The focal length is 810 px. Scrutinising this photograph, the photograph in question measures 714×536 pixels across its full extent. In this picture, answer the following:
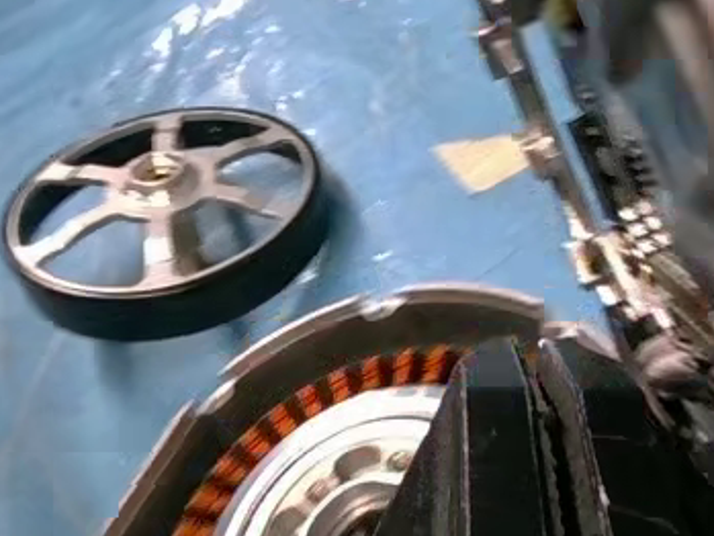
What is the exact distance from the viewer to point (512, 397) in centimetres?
7.8

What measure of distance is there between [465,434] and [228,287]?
13.1cm

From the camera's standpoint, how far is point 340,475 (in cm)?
13.0

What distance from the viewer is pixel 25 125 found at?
14.49 inches

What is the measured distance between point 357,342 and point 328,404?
0.041ft

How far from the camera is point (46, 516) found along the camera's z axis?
19.6cm

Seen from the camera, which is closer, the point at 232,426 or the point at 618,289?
the point at 618,289

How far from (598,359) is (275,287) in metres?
0.127

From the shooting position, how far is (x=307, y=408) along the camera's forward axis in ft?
0.474

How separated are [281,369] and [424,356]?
27 mm

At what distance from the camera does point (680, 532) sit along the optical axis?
6.0 centimetres

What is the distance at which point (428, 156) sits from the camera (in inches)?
9.00

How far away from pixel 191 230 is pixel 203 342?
0.029 m

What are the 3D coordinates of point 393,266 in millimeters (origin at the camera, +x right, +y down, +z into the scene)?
(9, 0, 203)

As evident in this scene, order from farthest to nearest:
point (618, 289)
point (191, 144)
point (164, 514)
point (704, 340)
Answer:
point (191, 144) > point (164, 514) > point (618, 289) > point (704, 340)

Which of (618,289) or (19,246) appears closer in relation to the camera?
(618,289)

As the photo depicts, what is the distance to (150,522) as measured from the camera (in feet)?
0.454

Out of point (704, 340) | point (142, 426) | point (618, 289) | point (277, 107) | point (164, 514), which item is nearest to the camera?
point (704, 340)

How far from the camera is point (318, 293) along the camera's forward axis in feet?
0.681

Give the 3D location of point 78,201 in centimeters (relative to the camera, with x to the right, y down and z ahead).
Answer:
(-7.5, -1.8, 22.8)

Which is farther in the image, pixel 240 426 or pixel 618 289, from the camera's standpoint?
pixel 240 426

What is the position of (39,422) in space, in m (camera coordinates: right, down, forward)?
(-0.084, 0.041, 0.222)
